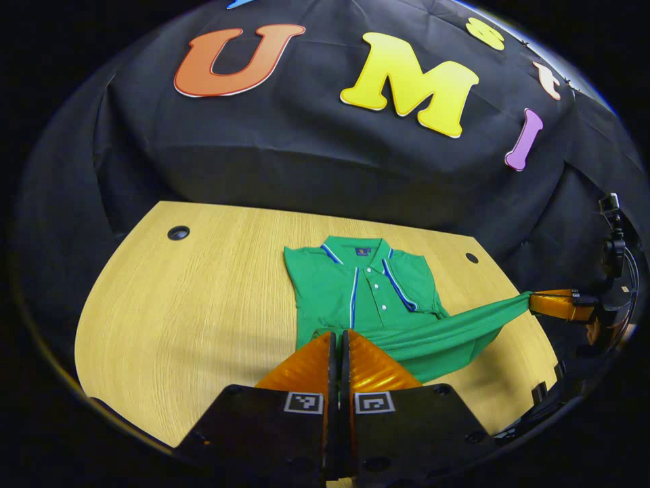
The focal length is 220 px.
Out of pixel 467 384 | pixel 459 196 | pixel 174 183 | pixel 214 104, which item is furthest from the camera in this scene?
pixel 459 196

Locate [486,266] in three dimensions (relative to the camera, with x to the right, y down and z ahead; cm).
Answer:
(50.1, 7.6, 53.6)

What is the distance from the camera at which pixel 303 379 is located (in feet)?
0.278

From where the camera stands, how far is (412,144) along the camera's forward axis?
0.447 metres

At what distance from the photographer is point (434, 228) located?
2.118ft

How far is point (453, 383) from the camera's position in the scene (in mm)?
229

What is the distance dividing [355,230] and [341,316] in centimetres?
28.9

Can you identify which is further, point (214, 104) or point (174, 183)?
point (174, 183)

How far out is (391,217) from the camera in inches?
23.61

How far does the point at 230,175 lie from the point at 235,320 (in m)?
0.372

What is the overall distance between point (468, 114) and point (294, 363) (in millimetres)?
671

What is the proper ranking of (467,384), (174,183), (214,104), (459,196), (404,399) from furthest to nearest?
(459,196)
(174,183)
(214,104)
(467,384)
(404,399)

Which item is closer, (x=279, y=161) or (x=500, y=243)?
(x=279, y=161)

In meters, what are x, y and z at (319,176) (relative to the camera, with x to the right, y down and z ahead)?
(-0.016, -0.182, 0.495)

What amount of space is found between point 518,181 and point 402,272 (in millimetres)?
620

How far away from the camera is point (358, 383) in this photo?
81 millimetres

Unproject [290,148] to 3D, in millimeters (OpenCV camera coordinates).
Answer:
(-82, -243, 439)

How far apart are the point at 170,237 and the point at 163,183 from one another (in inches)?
7.61

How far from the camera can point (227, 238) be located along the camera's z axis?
42.9 cm

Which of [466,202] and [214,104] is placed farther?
[466,202]

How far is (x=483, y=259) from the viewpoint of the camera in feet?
1.848

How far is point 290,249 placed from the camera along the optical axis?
0.426 meters

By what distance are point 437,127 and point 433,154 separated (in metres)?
0.084
